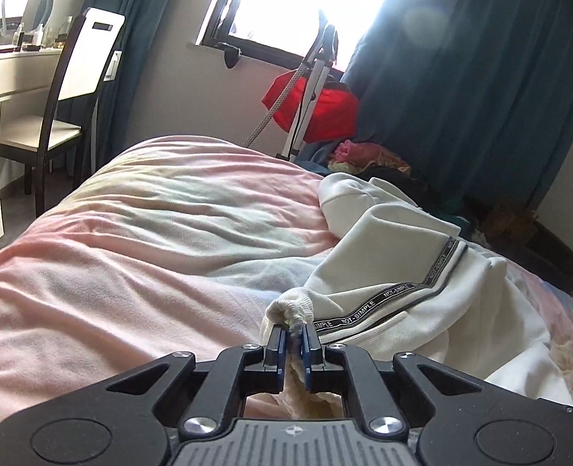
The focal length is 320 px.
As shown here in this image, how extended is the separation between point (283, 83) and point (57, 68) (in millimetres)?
938

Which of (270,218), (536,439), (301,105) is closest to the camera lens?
(536,439)

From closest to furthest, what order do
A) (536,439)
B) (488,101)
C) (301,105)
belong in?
1. (536,439)
2. (301,105)
3. (488,101)

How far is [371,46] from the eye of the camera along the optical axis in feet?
4.524

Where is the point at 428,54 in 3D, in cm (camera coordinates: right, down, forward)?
(73.5, -95.7, 136.3)

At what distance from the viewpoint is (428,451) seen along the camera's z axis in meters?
0.046

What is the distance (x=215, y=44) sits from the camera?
1516 millimetres

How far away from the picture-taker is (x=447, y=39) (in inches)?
51.86

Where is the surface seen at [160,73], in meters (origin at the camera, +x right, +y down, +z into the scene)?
(-0.720, -0.915, 1.547)

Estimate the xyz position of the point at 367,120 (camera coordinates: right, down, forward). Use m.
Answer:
(0.413, -0.589, 1.534)

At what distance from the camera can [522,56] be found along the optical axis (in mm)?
1280

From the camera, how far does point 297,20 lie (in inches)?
59.56

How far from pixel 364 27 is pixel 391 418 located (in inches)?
74.31

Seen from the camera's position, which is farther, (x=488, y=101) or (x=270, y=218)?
(x=488, y=101)

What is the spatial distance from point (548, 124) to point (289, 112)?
5.643 ft

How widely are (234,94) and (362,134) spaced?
715 millimetres

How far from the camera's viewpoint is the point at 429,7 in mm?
1245

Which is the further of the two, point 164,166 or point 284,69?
point 284,69

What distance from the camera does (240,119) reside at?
1.654 m

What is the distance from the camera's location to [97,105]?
1458 millimetres

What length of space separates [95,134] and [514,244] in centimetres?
215.1

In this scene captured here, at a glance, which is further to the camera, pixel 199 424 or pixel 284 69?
pixel 284 69

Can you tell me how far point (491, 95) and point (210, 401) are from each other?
6.563 feet
